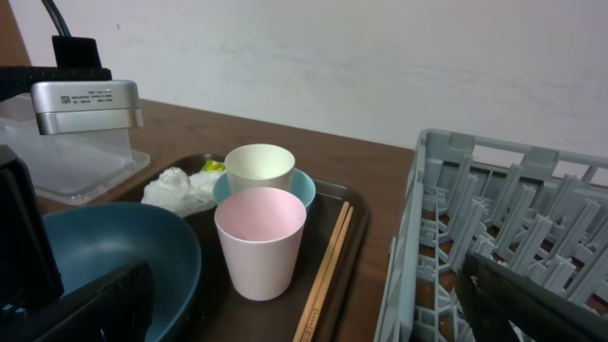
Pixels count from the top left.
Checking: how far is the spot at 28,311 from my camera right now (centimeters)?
The estimated depth of the spot at 28,311 from the camera is 13.4 cm.
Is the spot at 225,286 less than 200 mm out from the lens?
Nope
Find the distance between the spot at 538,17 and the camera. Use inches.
Looking through the camera, the spot at 538,17 is about 17.7 in away.
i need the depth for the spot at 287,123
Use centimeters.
The z-distance from the camera to the spot at 287,123 is 66.9 cm.
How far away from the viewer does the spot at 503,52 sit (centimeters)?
The spot at 503,52 appears at a camera distance of 48.3 cm.
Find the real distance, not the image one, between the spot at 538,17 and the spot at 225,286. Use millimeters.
The vector from the spot at 538,17 to the spot at 225,286 has a length of 562 mm.
